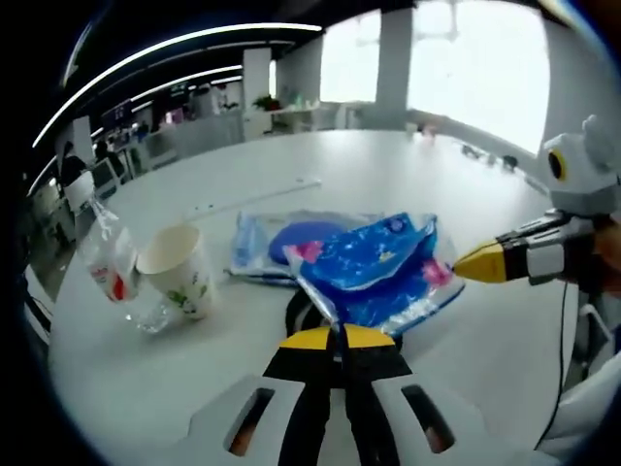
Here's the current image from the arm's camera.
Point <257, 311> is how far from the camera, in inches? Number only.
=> 7.6
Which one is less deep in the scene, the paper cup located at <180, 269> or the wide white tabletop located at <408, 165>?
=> paper cup
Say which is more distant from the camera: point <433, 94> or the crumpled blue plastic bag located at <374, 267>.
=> point <433, 94>
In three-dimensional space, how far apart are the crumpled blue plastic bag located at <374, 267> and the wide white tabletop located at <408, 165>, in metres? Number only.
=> 0.530
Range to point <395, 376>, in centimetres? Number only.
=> 6.0
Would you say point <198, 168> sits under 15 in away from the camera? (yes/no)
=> no
